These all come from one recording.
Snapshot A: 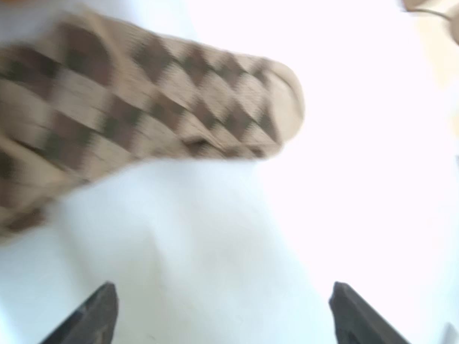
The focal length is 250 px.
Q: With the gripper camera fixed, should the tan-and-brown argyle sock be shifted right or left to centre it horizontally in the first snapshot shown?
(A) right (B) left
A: A
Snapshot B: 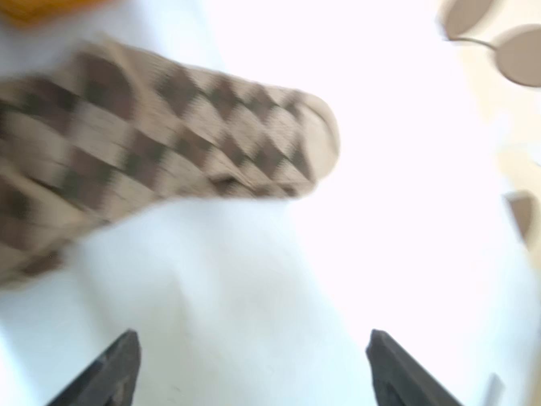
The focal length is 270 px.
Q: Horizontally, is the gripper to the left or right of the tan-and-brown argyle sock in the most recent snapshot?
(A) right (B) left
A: A
